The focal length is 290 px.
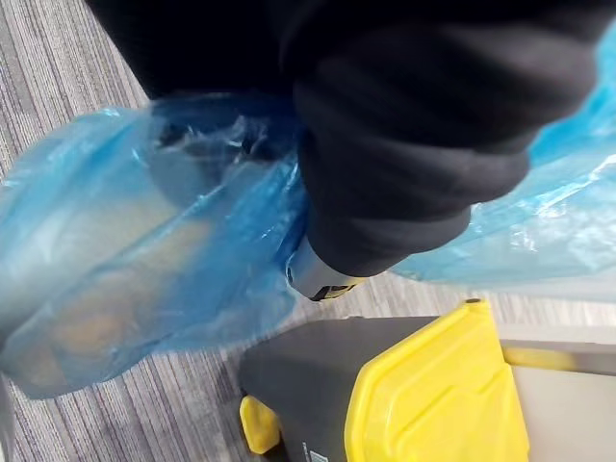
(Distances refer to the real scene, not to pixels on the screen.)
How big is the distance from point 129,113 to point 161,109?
15mm

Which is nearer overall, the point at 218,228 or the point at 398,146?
the point at 398,146

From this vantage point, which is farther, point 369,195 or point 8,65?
point 8,65

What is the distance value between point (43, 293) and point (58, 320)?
11mm

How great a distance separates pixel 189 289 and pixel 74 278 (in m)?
0.039

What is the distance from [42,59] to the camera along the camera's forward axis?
1.899 feet

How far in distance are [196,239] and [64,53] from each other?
78.2 centimetres

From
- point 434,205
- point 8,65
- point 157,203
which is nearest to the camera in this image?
point 434,205

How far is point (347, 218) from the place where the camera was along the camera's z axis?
0.253 feet

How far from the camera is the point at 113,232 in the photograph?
0.349 ft

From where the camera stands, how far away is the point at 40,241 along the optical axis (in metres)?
0.105

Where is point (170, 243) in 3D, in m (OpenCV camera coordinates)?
(-0.053, 0.002, 0.108)

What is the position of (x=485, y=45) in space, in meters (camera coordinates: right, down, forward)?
(0.024, -0.027, 0.040)

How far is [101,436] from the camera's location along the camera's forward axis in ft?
1.847

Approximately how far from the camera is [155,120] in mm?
96

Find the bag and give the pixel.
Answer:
(144,250)

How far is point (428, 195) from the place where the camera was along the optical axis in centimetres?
6.3

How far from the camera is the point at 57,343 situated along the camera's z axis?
0.367 ft
